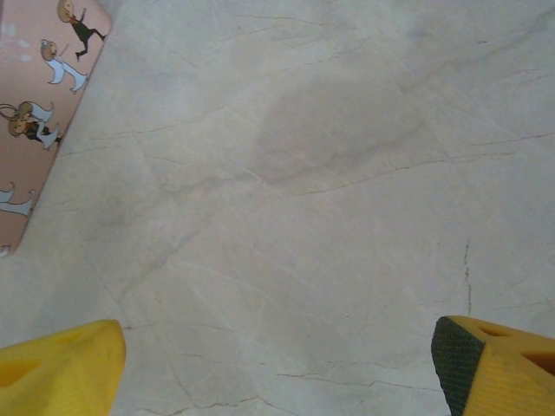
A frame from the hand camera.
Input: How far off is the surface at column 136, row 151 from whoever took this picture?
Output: 20.9 centimetres.
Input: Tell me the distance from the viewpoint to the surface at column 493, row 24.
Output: 18.5 centimetres.
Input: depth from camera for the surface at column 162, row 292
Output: 19.5 centimetres.
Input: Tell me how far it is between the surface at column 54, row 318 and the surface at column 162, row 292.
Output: 7.2 centimetres.
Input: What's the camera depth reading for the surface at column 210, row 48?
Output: 20.9 centimetres.
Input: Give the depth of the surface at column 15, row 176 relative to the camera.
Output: 19.4 centimetres.
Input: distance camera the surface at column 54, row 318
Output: 20.4 centimetres.
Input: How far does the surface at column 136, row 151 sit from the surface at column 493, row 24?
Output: 21.6 centimetres.
